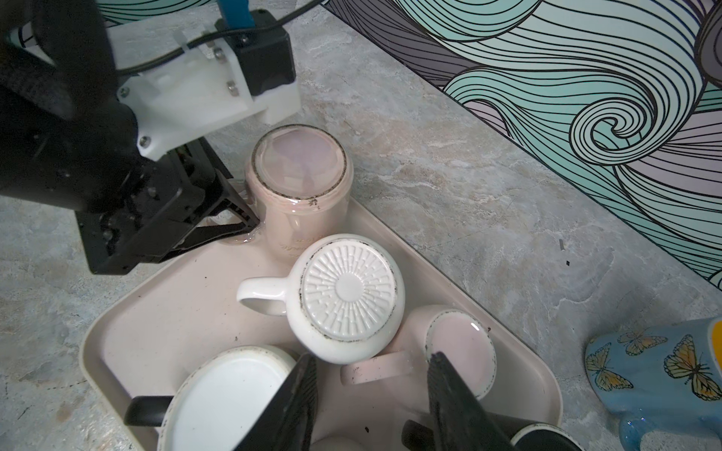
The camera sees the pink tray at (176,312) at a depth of 0.235 metres.
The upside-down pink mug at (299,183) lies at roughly 0.194 metres from the camera.
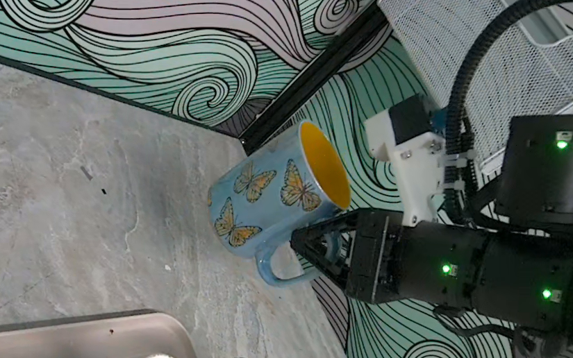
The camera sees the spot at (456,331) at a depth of 0.748 metres.
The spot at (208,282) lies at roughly 0.567 metres from the camera.
